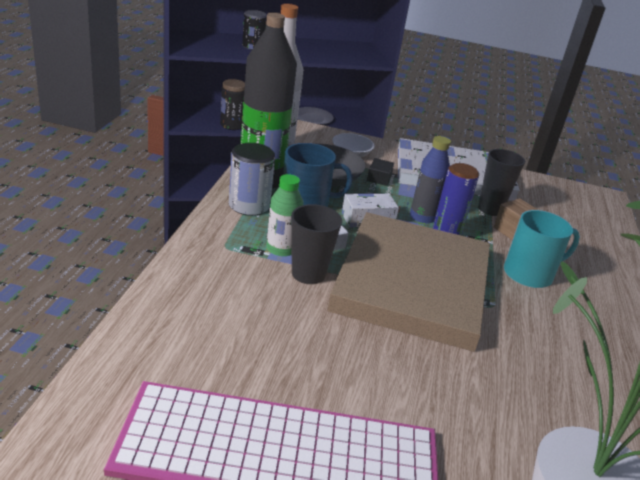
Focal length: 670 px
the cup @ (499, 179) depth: 48.5 inches
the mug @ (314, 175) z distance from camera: 45.2 inches
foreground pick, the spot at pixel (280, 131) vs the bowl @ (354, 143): the spot at pixel (280, 131)
